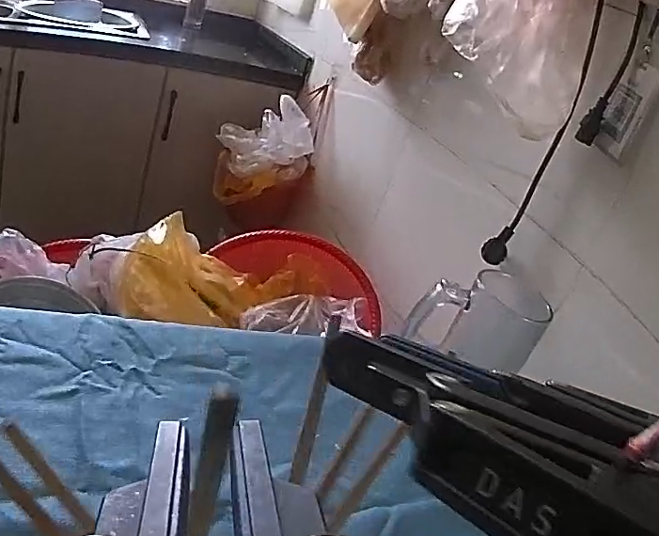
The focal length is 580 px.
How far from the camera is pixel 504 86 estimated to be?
0.663 m

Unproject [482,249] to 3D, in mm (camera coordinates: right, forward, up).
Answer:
(207, 759, 25)

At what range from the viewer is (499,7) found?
2.047 feet

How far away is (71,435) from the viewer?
37.4 cm

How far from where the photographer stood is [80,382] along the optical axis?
1.378ft

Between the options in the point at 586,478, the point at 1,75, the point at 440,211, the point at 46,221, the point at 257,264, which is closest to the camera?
the point at 586,478

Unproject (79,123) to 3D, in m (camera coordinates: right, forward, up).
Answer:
(-0.580, 1.250, 0.350)

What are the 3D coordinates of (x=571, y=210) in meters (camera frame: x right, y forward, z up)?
(0.302, 0.672, 0.072)

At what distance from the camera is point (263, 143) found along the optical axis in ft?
4.050

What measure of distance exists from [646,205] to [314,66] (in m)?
0.975

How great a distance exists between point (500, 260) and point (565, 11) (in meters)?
0.335

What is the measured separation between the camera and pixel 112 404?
1.358ft

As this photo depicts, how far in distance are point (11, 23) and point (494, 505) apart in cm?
139.0

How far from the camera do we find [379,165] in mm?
1074

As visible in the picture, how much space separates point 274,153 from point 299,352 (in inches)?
29.09

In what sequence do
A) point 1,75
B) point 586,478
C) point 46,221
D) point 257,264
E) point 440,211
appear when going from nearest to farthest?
1. point 586,478
2. point 440,211
3. point 257,264
4. point 1,75
5. point 46,221

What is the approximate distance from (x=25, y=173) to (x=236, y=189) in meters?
0.536

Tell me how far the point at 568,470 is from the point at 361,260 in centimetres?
101.2

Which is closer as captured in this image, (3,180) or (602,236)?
(602,236)

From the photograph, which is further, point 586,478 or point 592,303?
point 592,303

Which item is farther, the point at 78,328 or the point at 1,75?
the point at 1,75

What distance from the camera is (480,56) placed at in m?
0.654

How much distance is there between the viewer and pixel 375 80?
1.047m
